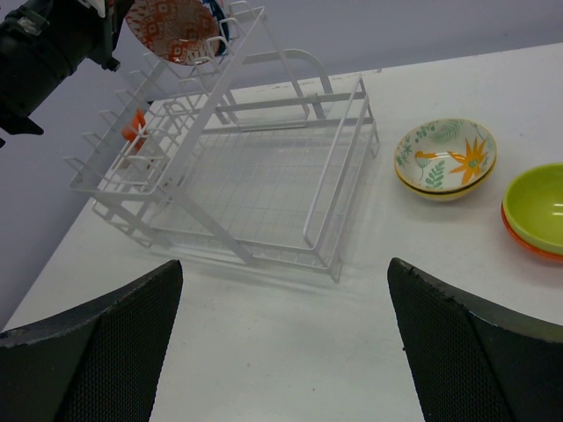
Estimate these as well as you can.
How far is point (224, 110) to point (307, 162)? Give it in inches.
approximately 7 inches
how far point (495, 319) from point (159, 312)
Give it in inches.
approximately 4 inches
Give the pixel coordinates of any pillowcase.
pillowcase not found
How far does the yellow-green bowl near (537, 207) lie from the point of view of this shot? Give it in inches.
approximately 15 inches
